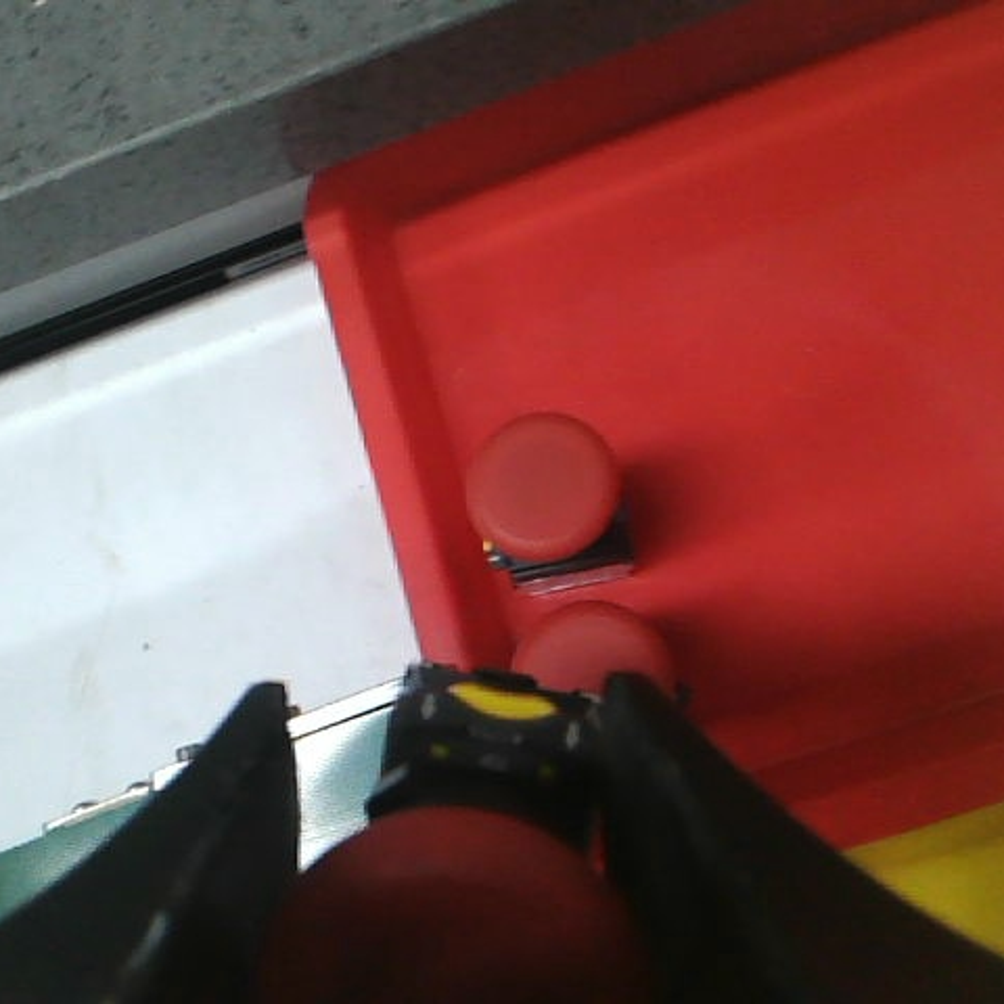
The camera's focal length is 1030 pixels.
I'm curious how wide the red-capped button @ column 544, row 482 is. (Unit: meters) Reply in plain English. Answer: The width of the red-capped button @ column 544, row 482 is 0.037 m.
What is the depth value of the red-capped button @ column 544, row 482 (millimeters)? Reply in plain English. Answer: The red-capped button @ column 544, row 482 has a depth from the camera of 254 mm.
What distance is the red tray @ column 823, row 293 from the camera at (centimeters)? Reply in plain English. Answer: The estimated depth of the red tray @ column 823, row 293 from the camera is 33.0 cm.
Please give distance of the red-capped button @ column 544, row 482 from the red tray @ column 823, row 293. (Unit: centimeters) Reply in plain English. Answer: From the red-capped button @ column 544, row 482 to the red tray @ column 823, row 293 it is 13.6 cm.
